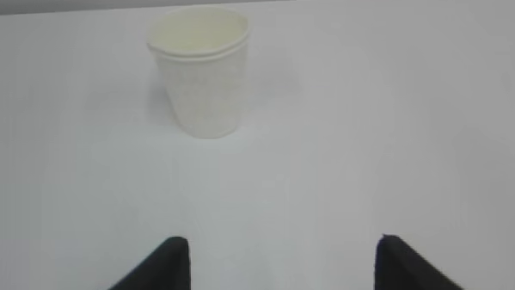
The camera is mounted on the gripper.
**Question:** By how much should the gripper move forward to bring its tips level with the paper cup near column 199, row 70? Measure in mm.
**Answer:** 192

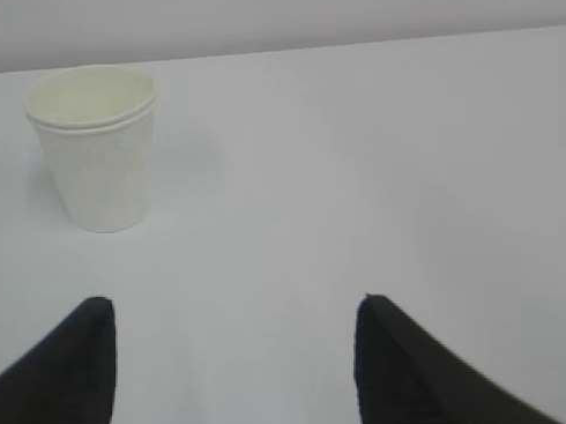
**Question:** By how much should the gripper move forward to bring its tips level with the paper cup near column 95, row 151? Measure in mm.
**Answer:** 197

